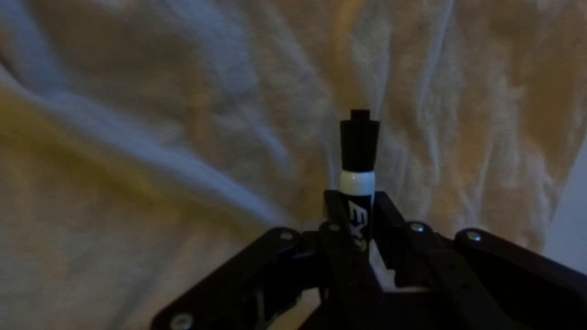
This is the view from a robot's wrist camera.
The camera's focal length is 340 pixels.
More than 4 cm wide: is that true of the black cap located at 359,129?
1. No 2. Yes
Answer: 1
